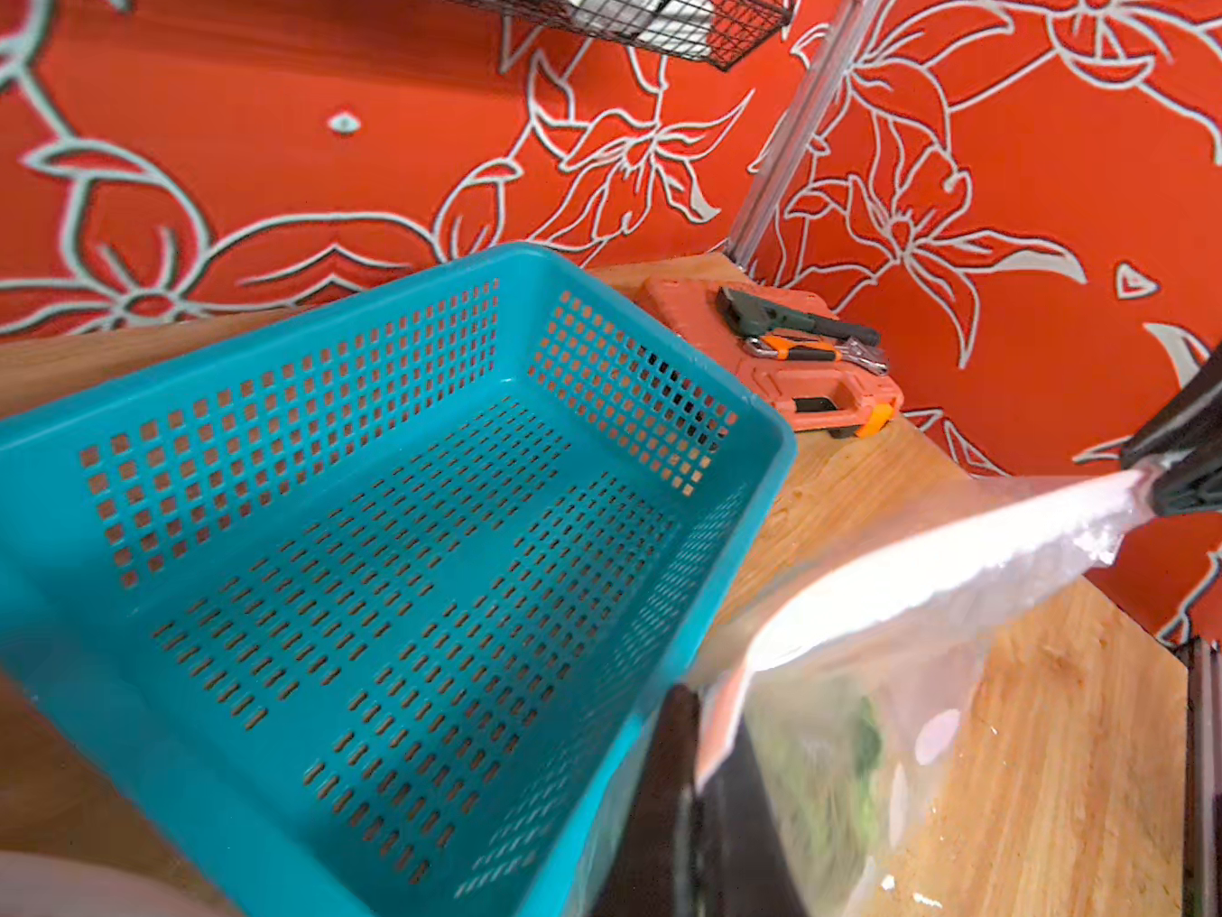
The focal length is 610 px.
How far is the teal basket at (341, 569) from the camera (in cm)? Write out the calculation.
Actual size: about 35.7 cm
Opposite edges: (134, 801), (624, 298)
Size in pixels = sqrt((624 - 134)^2 + (801 - 298)^2) = 702 px
Distance from the camera = focal length * actual size / size in pixels = 610 * 35.7 / 702 = 31.0 cm
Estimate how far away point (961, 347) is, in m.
0.78
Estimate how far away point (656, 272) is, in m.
0.76
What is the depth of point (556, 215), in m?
0.64
